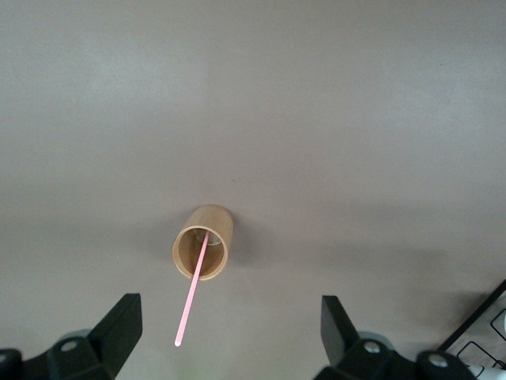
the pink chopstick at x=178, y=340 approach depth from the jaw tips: 18.7 centimeters.
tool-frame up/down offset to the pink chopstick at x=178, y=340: Down: 14.2 centimeters.
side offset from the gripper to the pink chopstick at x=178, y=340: Left: 7.9 centimeters.
